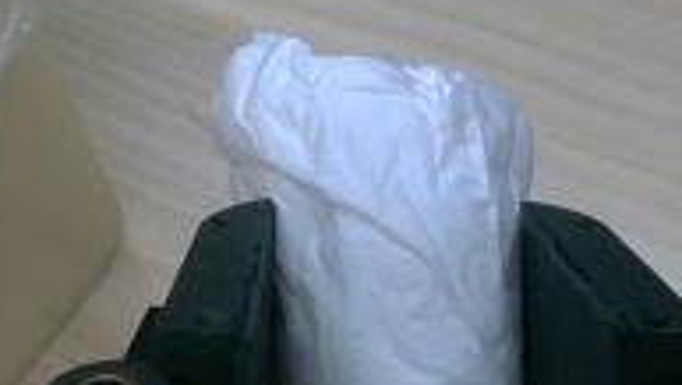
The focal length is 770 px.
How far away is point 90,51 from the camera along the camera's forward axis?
0.239m

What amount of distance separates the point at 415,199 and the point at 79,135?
0.339 ft

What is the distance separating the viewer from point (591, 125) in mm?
211

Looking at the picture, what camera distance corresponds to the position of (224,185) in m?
0.207

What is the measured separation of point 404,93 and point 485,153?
0.013 meters

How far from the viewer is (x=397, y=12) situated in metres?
0.239

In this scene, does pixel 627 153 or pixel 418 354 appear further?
pixel 627 153

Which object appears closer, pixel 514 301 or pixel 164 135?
pixel 514 301

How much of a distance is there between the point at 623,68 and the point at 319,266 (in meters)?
0.158

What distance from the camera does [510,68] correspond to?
8.80 inches

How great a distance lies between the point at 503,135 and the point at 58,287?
0.391 feet

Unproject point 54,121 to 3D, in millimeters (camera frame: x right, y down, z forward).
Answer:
(-59, -15, 158)

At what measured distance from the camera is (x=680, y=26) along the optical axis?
0.229 metres

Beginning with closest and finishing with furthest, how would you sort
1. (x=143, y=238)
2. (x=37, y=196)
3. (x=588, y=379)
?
(x=588, y=379), (x=37, y=196), (x=143, y=238)

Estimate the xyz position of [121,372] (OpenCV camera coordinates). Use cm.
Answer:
(-2.1, 1.7, 7.1)

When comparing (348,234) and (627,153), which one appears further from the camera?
(627,153)

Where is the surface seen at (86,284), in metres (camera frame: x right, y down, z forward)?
(-0.063, 0.023, 0.188)

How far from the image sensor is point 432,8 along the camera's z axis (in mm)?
240

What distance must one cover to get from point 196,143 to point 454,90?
0.422 feet

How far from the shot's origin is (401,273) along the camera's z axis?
0.092 metres

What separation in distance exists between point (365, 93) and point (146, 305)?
11.1cm

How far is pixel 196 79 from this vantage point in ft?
0.750

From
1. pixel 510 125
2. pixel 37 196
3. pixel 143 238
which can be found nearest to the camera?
pixel 510 125
